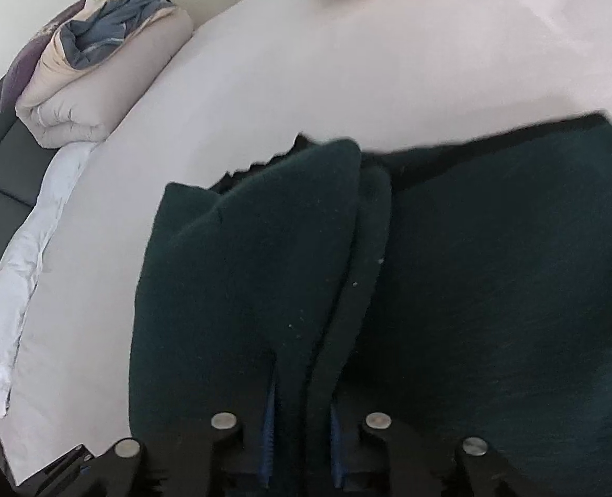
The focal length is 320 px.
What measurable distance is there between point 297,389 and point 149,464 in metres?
0.057

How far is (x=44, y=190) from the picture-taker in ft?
2.909

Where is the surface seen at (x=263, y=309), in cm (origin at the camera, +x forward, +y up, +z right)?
(13.0, -2.5, -1.8)

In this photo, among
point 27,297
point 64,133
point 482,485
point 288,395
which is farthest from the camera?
point 64,133

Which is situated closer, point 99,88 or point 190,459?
point 190,459

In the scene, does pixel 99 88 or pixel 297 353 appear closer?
pixel 297 353

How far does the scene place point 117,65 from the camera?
79.2 cm

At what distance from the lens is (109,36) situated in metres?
0.713

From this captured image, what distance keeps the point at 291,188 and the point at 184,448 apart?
115 mm

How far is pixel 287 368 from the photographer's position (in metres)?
0.108

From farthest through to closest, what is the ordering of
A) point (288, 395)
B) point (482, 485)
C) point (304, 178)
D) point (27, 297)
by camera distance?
point (27, 297) > point (304, 178) > point (288, 395) > point (482, 485)

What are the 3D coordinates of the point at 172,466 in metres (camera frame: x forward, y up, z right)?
(0.056, -0.049, -0.030)

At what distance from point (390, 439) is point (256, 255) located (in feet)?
0.319

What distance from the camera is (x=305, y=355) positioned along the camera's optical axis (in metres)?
0.109

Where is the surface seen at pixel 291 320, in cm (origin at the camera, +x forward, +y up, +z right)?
(12.0, -2.7, -0.5)

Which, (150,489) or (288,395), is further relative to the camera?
(288,395)

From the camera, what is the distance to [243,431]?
7.4 cm

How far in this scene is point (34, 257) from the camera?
74.3cm

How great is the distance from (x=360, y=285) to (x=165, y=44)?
121.0cm

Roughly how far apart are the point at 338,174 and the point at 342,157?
0.44 inches

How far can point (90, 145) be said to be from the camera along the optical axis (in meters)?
0.909

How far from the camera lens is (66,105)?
762mm

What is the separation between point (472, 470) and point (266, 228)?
123 mm
